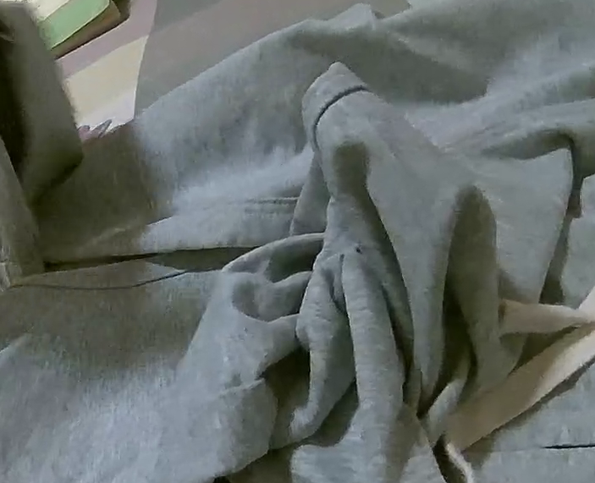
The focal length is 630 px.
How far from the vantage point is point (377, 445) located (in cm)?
17.1

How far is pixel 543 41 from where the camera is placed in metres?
0.334

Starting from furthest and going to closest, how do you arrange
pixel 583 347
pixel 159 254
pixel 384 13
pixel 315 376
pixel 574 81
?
pixel 384 13, pixel 159 254, pixel 574 81, pixel 583 347, pixel 315 376

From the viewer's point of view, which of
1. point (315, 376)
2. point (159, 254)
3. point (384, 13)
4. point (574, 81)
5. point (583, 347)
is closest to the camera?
point (315, 376)

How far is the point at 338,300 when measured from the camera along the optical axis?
198mm

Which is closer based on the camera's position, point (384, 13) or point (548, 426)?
point (548, 426)

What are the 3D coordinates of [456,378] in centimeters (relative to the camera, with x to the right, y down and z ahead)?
(5.3, 4.2, 19.8)

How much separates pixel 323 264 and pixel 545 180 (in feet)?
0.392

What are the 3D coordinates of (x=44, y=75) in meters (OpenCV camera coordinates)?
(-0.138, -0.099, 0.330)

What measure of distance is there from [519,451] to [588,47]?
0.795 feet

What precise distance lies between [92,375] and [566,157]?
0.237 meters

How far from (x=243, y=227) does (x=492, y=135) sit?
0.410 ft

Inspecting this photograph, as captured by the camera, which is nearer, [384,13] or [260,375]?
[260,375]

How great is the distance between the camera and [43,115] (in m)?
0.334

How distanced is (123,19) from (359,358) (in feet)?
2.171

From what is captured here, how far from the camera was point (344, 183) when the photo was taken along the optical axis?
198 millimetres

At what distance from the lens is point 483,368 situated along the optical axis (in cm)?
20.1

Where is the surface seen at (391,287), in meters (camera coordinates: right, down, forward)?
(0.030, 0.014, 0.201)

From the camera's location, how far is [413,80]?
34.5 cm

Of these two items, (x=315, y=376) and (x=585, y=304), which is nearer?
(x=315, y=376)

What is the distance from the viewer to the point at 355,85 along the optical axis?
0.667 ft

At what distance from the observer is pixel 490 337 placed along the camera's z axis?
0.199m

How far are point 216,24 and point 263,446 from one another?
1.612ft
